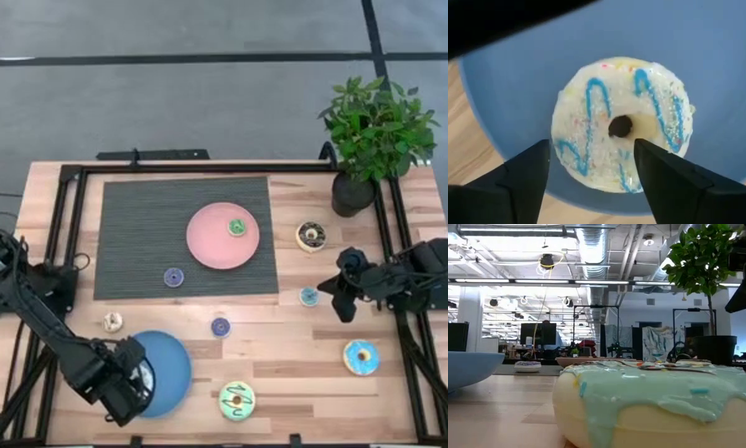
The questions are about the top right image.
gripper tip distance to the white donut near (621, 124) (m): 0.022
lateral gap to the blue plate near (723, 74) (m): right 0.091
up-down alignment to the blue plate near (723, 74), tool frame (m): up 0.035
